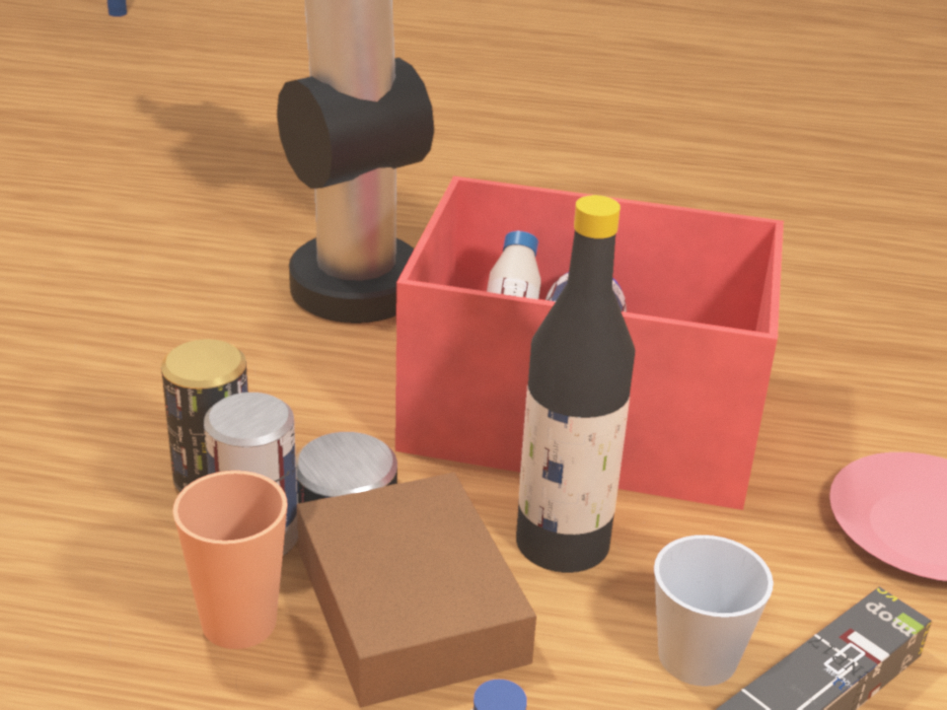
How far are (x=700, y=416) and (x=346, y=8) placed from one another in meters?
0.48

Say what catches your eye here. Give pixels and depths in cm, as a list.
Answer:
- can (343, 465): 108.5 cm

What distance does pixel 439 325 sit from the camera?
1.08m

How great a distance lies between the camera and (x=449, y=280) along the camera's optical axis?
49.39 inches

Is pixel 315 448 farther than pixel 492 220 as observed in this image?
No

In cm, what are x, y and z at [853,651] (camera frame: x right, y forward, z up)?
(26.5, 93.3, -20.7)

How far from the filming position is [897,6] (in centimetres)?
220.8

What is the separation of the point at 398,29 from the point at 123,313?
0.86 meters

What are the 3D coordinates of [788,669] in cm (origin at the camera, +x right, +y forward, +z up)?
(21.6, 91.7, -21.5)

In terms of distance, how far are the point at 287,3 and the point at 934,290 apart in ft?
3.73

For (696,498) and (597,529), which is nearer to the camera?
(597,529)

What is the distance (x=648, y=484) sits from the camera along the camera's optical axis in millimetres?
1121

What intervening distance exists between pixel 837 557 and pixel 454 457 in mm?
327

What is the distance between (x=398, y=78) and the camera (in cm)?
125.6

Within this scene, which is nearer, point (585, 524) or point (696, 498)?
point (585, 524)

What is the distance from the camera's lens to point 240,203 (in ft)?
5.02

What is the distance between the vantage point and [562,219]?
122.3 cm

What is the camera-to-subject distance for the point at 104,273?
1389 mm
